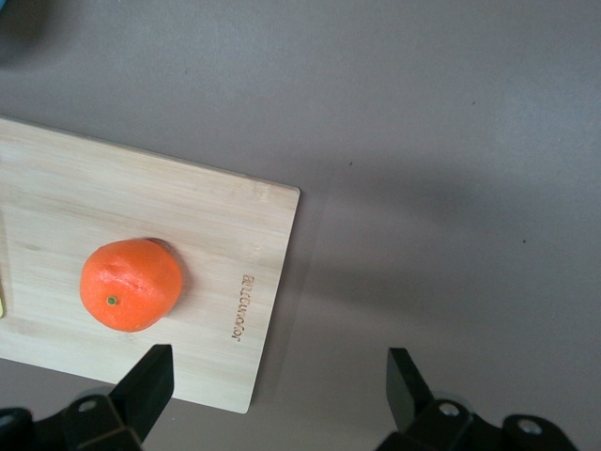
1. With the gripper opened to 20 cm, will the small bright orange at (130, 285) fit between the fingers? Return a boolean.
true
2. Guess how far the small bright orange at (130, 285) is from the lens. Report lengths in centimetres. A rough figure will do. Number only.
27
